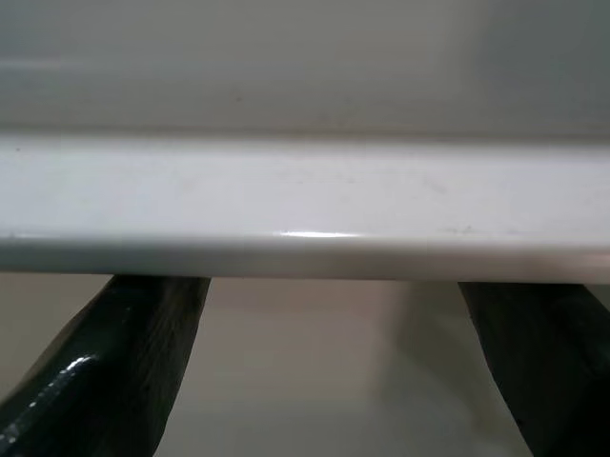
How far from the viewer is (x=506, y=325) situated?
0.074m

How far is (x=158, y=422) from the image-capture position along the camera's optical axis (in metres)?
0.072

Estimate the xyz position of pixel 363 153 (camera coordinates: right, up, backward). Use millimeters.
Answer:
(10, 13, -69)

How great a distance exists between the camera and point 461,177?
2.62 inches

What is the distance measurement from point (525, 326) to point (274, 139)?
0.057 metres

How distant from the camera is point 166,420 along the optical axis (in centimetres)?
7.5

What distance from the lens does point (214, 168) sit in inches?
2.67

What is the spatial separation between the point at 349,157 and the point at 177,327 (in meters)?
0.046

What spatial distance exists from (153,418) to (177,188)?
42 millimetres

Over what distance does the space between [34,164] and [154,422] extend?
0.169ft

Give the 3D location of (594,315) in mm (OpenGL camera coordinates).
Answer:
(45, -14, -61)

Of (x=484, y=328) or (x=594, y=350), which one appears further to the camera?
(x=484, y=328)

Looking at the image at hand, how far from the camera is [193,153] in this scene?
0.069 m

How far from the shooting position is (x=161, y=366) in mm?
70

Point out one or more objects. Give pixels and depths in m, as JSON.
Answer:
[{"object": "white shelf rail", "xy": [305, 204], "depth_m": 0.065}]

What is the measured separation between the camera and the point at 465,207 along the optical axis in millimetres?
64
